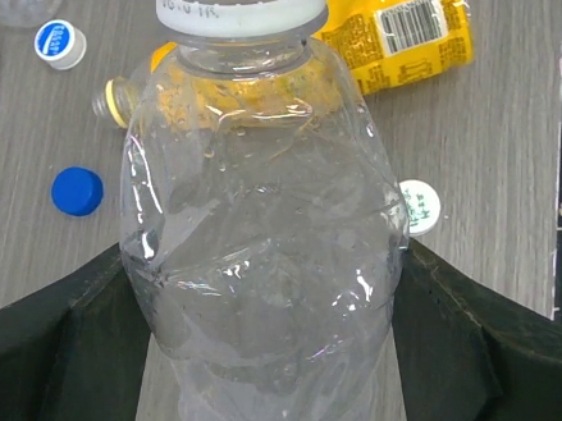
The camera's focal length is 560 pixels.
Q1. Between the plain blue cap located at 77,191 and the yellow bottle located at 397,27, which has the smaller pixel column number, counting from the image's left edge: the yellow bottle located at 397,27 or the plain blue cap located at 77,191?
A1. the plain blue cap

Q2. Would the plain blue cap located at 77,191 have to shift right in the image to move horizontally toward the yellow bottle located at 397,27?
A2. yes

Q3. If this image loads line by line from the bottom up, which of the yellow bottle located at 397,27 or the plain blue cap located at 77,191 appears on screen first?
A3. the plain blue cap

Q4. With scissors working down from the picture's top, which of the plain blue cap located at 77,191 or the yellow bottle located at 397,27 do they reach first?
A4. the yellow bottle

